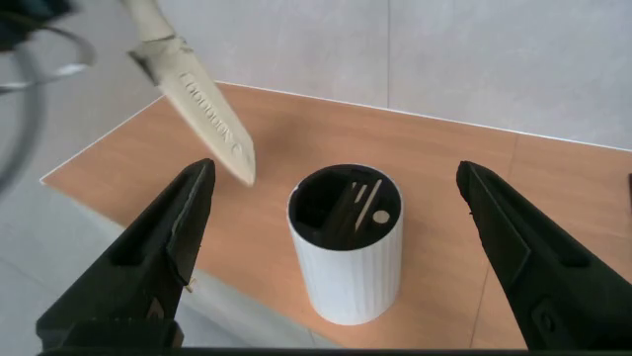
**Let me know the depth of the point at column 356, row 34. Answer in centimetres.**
Depth: 78.0 centimetres.

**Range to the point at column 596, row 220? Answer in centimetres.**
Estimated at 58.2 centimetres.

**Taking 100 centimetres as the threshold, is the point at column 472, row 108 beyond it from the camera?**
no

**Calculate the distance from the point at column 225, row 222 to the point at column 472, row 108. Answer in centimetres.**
Straight line: 63.5 centimetres.

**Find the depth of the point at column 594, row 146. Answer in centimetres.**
69.6 centimetres.

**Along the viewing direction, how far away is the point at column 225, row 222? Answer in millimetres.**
726 millimetres, roughly.

